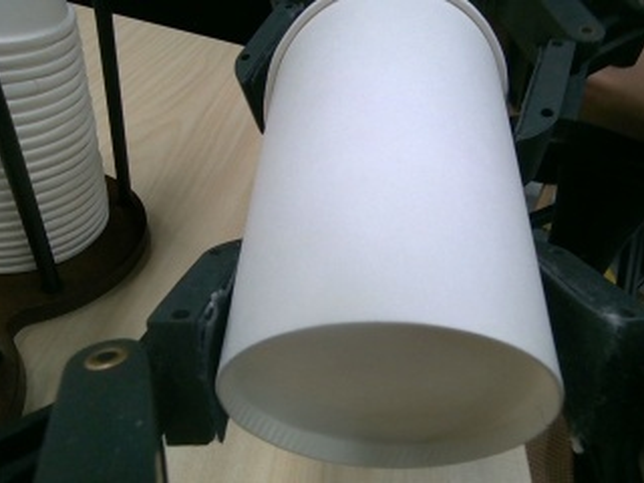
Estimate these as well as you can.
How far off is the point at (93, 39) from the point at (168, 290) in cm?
33.5 cm
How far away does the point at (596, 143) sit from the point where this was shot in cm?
33.6 cm
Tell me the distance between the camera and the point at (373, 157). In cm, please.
6.7 cm
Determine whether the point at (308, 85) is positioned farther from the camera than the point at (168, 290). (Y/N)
N
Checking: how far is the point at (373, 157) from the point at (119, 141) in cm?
19.0 cm
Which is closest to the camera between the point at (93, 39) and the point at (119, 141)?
The point at (119, 141)
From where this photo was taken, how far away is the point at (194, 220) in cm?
26.2 cm
